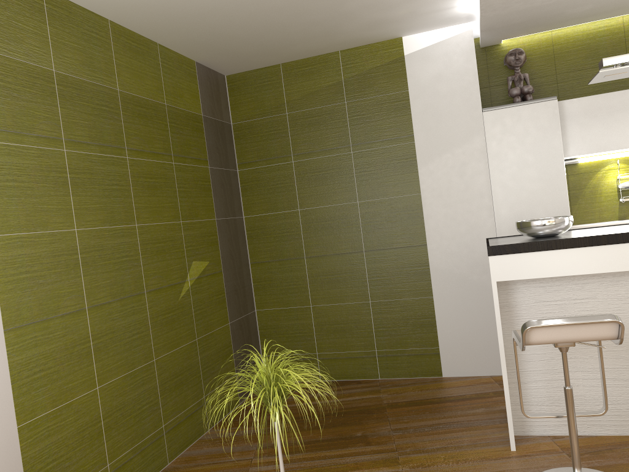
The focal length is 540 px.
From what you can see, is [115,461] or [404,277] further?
[404,277]

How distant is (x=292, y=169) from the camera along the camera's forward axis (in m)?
4.68

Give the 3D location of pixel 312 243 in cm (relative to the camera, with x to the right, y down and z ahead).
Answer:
(-2, 6, 467)

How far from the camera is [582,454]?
2857mm

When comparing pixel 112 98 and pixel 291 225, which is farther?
pixel 291 225

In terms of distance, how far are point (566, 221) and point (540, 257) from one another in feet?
1.05

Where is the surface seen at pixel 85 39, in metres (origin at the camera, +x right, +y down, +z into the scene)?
(-1.29, -1.11, 3.08)

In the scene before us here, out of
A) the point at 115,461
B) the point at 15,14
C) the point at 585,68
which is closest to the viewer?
the point at 15,14

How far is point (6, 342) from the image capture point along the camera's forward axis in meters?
2.36

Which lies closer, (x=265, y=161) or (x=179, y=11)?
(x=179, y=11)

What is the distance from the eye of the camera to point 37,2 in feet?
9.05

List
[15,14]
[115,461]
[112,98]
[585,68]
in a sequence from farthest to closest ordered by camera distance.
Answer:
1. [585,68]
2. [112,98]
3. [115,461]
4. [15,14]

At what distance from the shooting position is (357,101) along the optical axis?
448cm

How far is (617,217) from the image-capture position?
439 centimetres

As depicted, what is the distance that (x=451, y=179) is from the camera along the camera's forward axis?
430 centimetres

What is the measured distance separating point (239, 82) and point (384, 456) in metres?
3.26

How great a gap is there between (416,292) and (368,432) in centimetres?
133

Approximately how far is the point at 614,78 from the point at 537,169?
3.50 feet

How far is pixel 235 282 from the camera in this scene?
4541 mm

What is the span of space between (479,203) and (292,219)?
1554 millimetres

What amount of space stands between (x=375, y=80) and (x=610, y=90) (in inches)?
73.9

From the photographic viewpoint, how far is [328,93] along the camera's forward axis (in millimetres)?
4540

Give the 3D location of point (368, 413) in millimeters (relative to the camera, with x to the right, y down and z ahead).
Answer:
(382, 1245, 3827)
